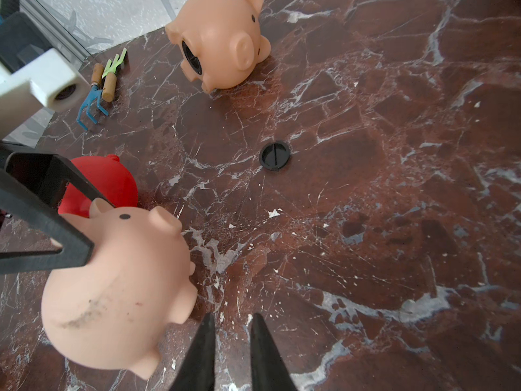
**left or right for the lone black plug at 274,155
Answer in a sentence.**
To grasp the lone black plug at 274,155, the jaws have to slide right.

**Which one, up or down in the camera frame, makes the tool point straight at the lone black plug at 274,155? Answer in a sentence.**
For the fingers to point right at the lone black plug at 274,155, the wrist-cam view says move up.

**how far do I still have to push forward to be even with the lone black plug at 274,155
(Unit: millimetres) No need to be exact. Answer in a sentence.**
The approach depth from the fingertips to the lone black plug at 274,155 is about 187 mm.

